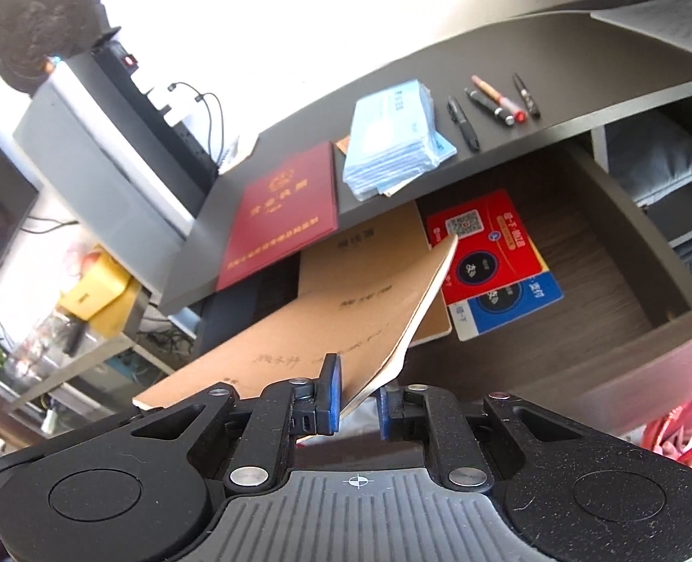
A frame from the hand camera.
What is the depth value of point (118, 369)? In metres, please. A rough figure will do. Its depth is about 1.13 m.
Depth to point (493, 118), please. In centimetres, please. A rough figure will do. I'd estimate 34 cm.
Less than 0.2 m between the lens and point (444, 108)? No.
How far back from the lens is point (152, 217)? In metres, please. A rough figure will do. Somewhere near 0.66 m.
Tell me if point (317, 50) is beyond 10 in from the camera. Yes.
